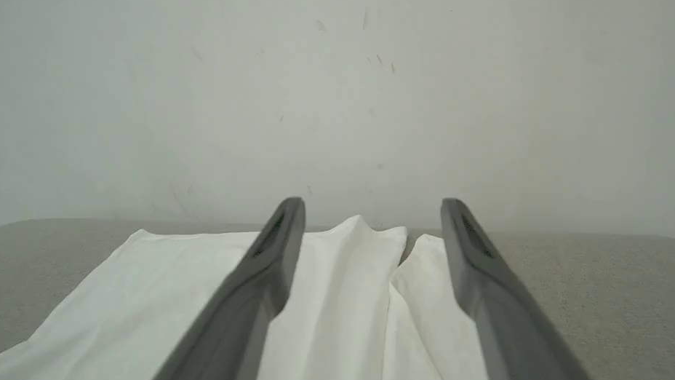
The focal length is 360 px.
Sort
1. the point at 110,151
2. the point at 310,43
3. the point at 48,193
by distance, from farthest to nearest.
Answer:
the point at 48,193 > the point at 110,151 > the point at 310,43

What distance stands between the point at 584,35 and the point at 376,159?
32.9cm

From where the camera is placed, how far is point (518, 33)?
425mm

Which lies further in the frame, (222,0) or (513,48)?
(222,0)

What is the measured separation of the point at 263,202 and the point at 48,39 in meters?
0.439

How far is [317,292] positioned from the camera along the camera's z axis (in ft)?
1.172

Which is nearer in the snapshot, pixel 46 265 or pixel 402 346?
pixel 402 346

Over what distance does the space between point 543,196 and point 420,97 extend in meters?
0.246

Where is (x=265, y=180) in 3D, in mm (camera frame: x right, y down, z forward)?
(-123, -18, 633)

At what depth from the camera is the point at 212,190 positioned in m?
0.670

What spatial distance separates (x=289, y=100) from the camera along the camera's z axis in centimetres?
55.0

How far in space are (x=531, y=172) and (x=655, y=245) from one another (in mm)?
176

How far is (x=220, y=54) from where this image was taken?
21.28 inches

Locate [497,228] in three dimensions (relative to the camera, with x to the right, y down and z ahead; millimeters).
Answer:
(259, 62, 566)

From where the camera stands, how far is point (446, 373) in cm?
26.9

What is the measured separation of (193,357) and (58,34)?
73.2 cm

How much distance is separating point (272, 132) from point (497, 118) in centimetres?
34.7

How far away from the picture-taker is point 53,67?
0.625 meters

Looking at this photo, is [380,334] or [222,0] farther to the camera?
[222,0]

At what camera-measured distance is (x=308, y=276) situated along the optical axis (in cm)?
38.7

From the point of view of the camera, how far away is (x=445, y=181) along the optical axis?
0.552 meters

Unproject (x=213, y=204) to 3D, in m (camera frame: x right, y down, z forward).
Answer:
(-0.226, 0.024, 0.685)

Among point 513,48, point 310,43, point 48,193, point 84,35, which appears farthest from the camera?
point 48,193
